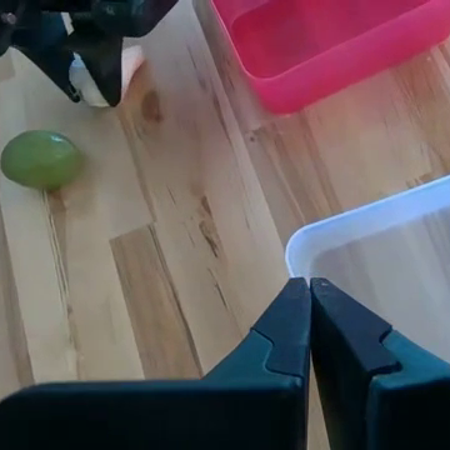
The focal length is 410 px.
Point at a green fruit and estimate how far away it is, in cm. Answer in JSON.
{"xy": [41, 158], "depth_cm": 31.3}
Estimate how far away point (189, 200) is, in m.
0.329
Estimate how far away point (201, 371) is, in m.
0.299
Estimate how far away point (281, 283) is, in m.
0.305
